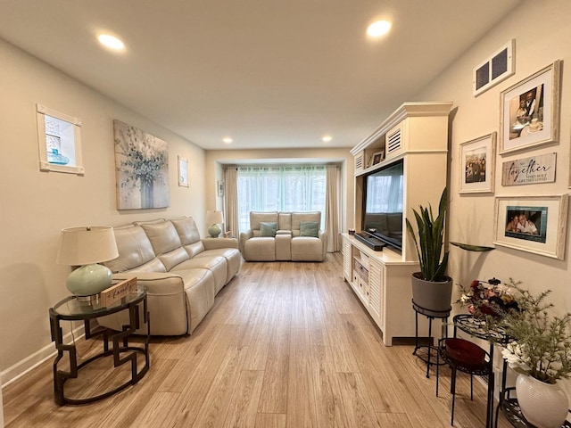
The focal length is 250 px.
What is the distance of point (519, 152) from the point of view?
1.44 meters

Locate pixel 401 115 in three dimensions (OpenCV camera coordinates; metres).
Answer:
(0.97, -0.83, 2.07)

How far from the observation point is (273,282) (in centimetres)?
380

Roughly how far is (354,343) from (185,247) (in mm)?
2627

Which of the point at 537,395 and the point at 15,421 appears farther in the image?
the point at 15,421

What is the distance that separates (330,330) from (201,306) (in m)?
1.28

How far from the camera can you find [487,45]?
167 cm

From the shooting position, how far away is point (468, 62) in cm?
185

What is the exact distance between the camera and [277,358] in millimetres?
1979

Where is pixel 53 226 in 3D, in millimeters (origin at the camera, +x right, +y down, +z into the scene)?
(-1918, 99, 2041)

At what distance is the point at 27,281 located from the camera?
185 cm

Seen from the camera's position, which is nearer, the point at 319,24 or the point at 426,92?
the point at 319,24

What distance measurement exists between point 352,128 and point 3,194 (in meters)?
3.88

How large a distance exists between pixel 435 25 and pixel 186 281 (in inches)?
110

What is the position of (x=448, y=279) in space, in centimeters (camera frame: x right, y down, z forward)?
(118, 48, 179)

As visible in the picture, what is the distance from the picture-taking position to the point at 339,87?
96.2 inches

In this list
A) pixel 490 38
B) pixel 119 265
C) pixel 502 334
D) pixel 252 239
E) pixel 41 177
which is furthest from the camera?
pixel 252 239

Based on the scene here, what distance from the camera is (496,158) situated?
1.60 metres

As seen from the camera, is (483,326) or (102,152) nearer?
(483,326)

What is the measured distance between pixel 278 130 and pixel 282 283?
7.80ft

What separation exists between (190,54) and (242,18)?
594mm

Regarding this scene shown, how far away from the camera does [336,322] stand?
2.54 meters

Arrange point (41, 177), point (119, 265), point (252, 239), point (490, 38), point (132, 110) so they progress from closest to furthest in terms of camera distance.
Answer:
point (490, 38) → point (41, 177) → point (119, 265) → point (132, 110) → point (252, 239)
